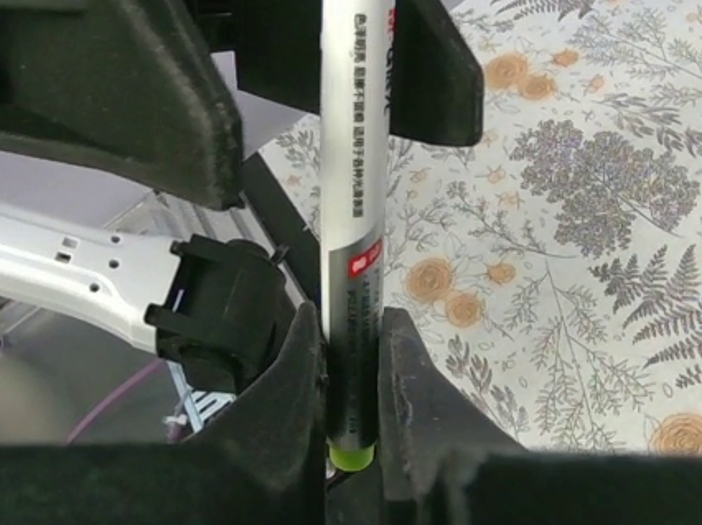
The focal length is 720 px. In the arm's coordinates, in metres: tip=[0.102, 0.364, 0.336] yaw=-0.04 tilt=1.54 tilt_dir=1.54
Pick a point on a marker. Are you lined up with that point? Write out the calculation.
Marker: at (360, 96)
Spot straight below the gripper: (360, 324)
Gap right in the picture ≈ 0.026 m
Gap up in the picture ≈ -0.002 m
Picture right, in the arm's axes = (cos(yaw), sin(yaw)) = (cos(-0.04), sin(-0.04)) = (0.999, -0.040)
Picture up, in the arm's axes = (-sin(yaw), cos(yaw)) = (0.040, 0.999)
Move = gap right × picture right + gap up × picture up = 0.026 × (0.999, -0.040) + (-0.002) × (0.040, 0.999) = (0.026, -0.003) m
Target = tip + move = (0.102, 0.364) + (0.026, -0.003) = (0.128, 0.361) m
Distance to move = √(0.026² + (-0.003)²) = 0.026 m
Lined up (within 0.02 m)? 0.026 ≥ 0.02, so no
